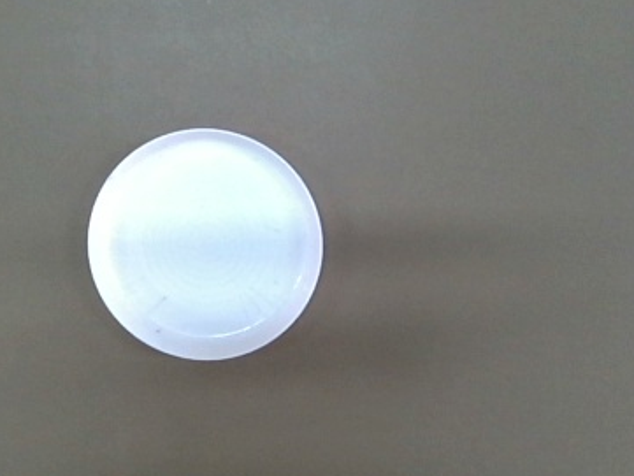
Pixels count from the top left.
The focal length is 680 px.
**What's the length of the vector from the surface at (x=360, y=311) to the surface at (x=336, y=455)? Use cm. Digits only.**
12.8

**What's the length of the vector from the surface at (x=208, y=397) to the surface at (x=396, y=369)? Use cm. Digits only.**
15.9

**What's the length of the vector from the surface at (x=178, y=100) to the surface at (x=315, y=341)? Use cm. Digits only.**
22.4

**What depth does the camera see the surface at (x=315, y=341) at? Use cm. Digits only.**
56.5

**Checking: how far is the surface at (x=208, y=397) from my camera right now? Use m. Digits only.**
0.565

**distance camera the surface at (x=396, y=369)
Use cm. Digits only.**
57.4

